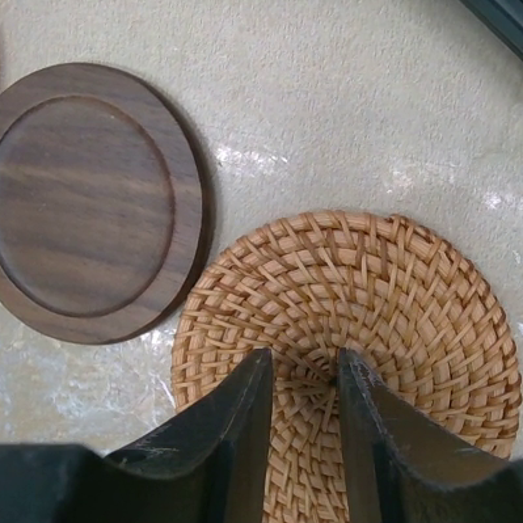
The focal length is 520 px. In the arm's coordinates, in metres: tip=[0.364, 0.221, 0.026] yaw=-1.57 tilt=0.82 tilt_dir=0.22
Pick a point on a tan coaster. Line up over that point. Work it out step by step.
Tan coaster: at (319, 283)
Spot straight below the gripper: (308, 356)
Gap right in the image: about 0.004 m
Gap up in the image: about 0.023 m
Image right, in the arm's axes = (cos(yaw), sin(yaw)) = (cos(-1.57), sin(-1.57)) = (0.001, -1.000)
Image up, in the arm's axes = (-sin(yaw), cos(yaw)) = (1.000, 0.001)
Move = gap right * image right + gap up * image up = 0.004 * (0.001, -1.000) + 0.023 * (1.000, 0.001) = (0.023, -0.004) m
New position = tip + move = (0.364, 0.221) + (0.023, -0.004) = (0.387, 0.217) m
Length of the move = sqrt(0.023^2 + (-0.004)^2) = 0.023 m
Lined up before moving (within 0.02 m)? 0.023 >= 0.02, so no
